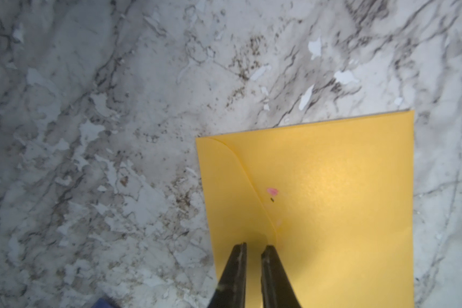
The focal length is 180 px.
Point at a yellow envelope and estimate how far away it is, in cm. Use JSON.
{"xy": [326, 194], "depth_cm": 9.1}
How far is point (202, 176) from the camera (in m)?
0.095
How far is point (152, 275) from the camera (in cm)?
10.4
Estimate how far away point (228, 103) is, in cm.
9.0
